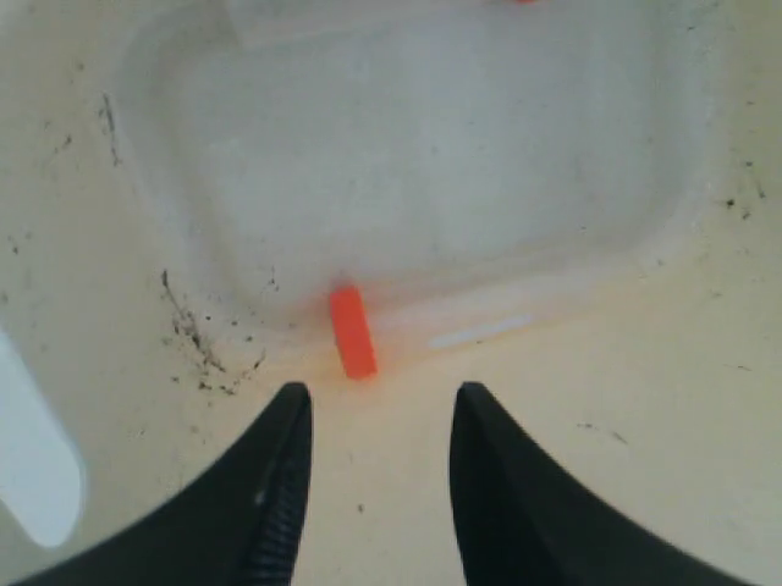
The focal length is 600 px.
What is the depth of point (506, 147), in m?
0.229
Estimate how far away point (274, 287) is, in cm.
23.9
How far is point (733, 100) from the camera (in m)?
0.230
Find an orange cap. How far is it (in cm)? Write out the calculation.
Position in the image: (352, 332)
Opposite edges: (341, 285), (362, 378)
Size in the image = sqrt((362 - 341)^2 + (378 - 285)^2) = 95 px
True size: about 3.8 cm
Depth = focal length * true size / size in the image = 600 * 3.8 / 95 = 24.0 cm
